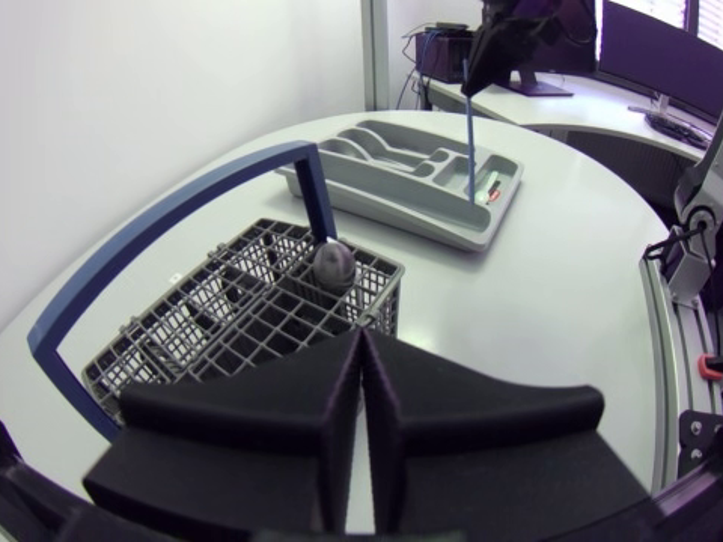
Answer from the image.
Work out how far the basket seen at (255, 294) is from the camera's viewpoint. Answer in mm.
It's about 234 millimeters away.
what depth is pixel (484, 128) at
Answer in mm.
Roughly 793 millimeters from the viewpoint.
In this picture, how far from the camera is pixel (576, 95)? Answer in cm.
118.5 centimeters or so.
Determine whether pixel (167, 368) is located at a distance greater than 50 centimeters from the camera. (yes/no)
No.
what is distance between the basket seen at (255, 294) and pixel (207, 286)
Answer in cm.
About 5.2 centimeters apart.
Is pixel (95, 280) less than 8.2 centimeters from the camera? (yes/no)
No.
